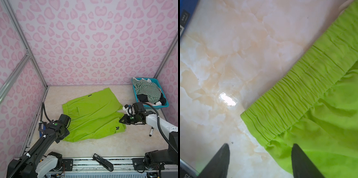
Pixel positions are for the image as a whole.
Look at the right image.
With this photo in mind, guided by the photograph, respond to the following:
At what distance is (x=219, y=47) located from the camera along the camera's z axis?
13.0 cm

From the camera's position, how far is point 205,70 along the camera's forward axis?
13.4cm

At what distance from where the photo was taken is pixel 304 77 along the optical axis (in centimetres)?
13.3

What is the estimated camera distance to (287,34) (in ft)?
0.432

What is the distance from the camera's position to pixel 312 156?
15.7 centimetres

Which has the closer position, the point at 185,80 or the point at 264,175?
the point at 185,80

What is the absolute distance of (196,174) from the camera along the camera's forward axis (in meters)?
0.161

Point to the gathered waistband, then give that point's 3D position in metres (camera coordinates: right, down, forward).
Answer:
[301,95], at (0.039, 0.007, 0.135)

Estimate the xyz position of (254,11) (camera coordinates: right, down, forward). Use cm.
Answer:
(-1.8, -8.5, 12.5)

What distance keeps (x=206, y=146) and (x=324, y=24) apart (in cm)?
21.8

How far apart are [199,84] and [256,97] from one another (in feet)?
0.251

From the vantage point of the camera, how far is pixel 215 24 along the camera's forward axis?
125 mm

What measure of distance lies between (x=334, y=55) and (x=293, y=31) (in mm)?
53

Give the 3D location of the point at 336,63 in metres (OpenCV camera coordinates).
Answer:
(0.075, -0.027, 0.129)

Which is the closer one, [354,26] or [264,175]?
[354,26]

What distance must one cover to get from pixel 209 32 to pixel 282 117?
134 millimetres

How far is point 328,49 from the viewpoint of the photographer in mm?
128
